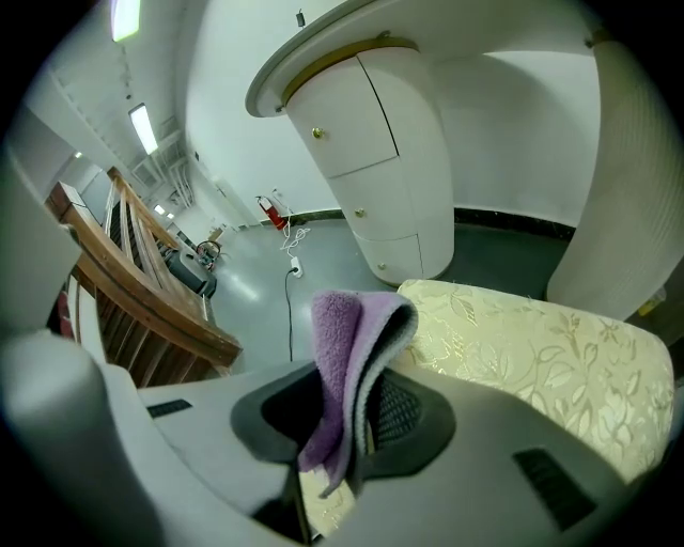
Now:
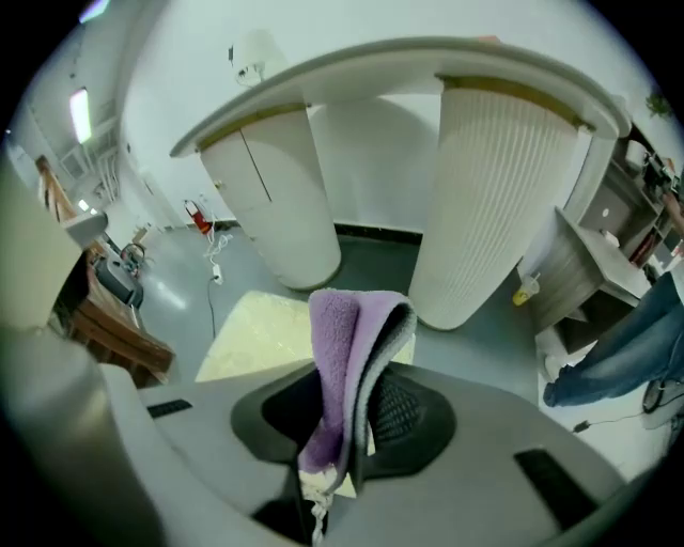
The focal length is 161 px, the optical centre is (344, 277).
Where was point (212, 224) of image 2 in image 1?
[287, 219]
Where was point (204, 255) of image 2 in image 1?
[280, 249]
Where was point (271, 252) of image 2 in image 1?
[382, 235]
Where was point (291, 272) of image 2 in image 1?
[400, 265]
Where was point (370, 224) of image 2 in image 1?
[482, 209]
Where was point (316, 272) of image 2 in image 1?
[431, 266]
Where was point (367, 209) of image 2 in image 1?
[481, 190]
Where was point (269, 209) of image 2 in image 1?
[394, 169]
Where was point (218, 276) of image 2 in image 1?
[297, 268]
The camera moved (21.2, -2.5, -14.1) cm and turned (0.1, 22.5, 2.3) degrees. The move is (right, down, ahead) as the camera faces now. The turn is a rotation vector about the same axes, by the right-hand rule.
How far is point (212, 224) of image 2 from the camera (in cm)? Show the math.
Match in image 1: (287, 219)
Lens distortion: too large to triangulate
Depth by eye ≈ 158.4 cm
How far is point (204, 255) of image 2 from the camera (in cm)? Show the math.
Match in image 1: (280, 249)
Lens distortion: too large to triangulate
Depth by eye ≈ 126.8 cm
